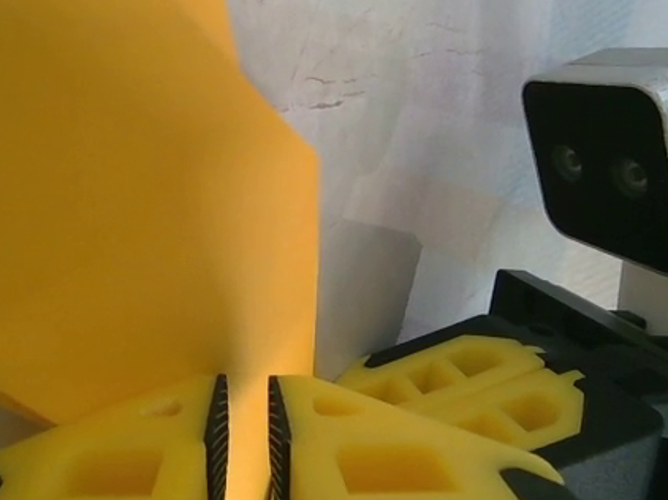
Which way is the folded orange paper seen at column 30, row 138 from the hand, and how far along each of the hand's axes?
For the jaws to reach the folded orange paper seen at column 30, row 138, they need to travel 23 mm to the left, 46 mm up and 7 mm back.
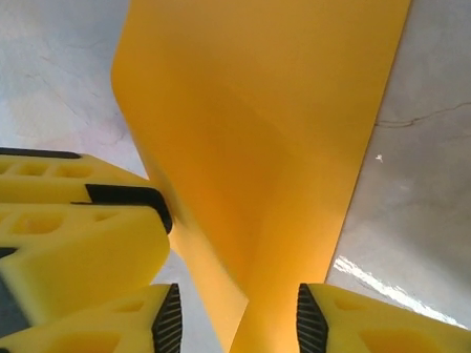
Which way is the paper seen at column 279, row 105 from the hand, and how far along each of the hand's axes?
For the jaws to reach the paper seen at column 279, row 105, they need to travel 11 mm to the right, 34 mm up and 37 mm forward.
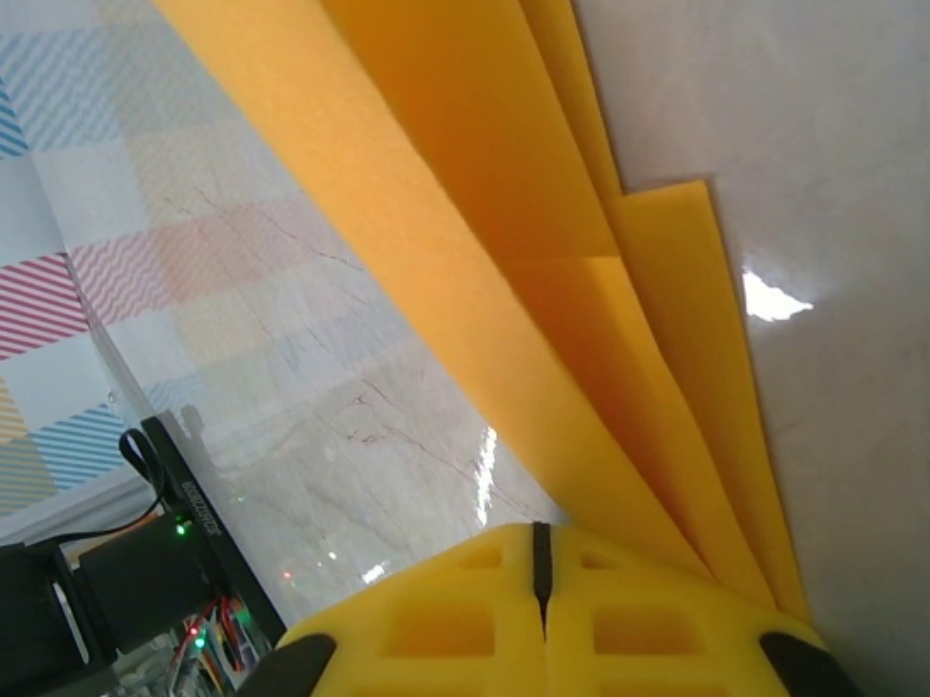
Which way is the paper seen at column 459, row 189 from the hand, and how far along each of the hand's axes?
For the jaws to reach the paper seen at column 459, row 189, they need to travel 10 mm to the left, 52 mm up and 3 mm forward.
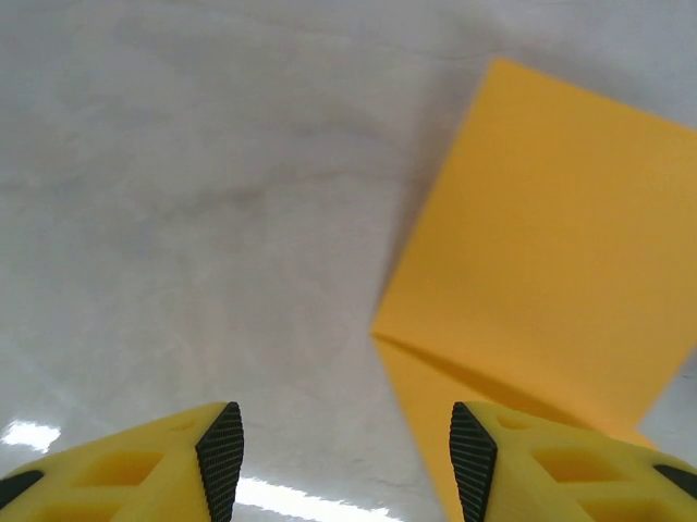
Which way is the paper plane seen at column 540, row 239 from the hand, and how far along each of the hand's axes?
For the jaws to reach the paper plane seen at column 540, row 239, they need to travel 71 mm to the right, 13 mm up and 73 mm forward.
